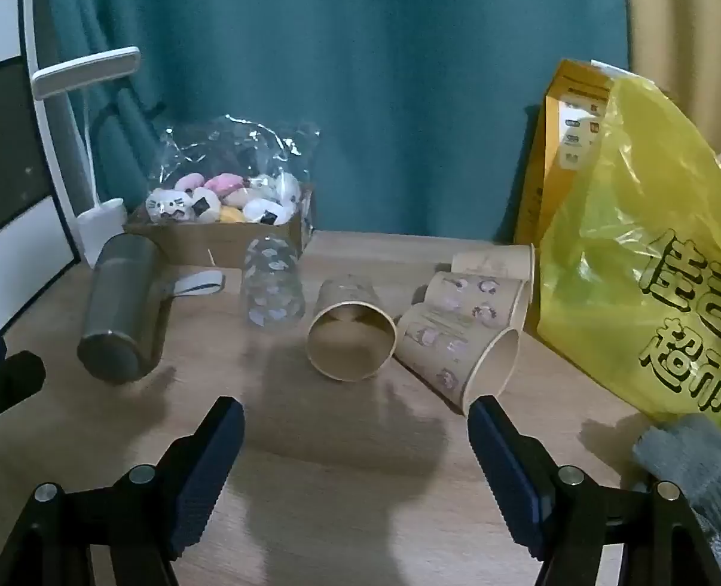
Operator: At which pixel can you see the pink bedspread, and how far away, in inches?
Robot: pink bedspread not visible
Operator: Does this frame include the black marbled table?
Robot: no
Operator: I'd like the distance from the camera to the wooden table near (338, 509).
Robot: 8.1 inches
